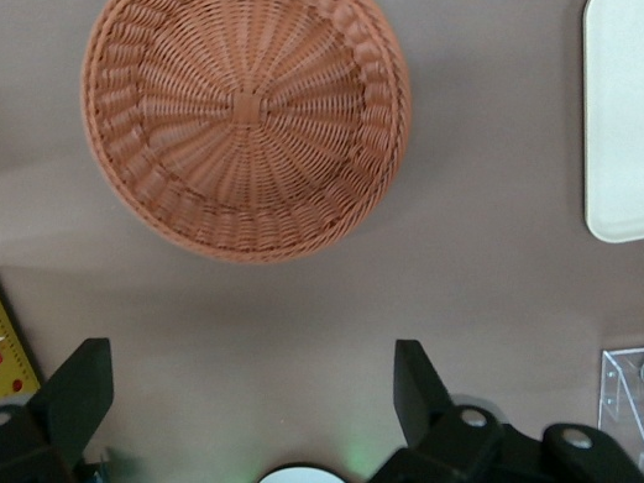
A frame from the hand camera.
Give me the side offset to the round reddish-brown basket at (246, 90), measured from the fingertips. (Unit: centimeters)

Left: 3.0 centimeters

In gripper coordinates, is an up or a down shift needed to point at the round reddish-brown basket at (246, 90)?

Up

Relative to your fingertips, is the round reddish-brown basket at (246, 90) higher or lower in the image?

Higher

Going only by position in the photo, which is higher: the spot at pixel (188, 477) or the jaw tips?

The jaw tips

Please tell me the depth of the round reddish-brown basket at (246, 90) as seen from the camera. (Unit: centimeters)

45.5 centimeters

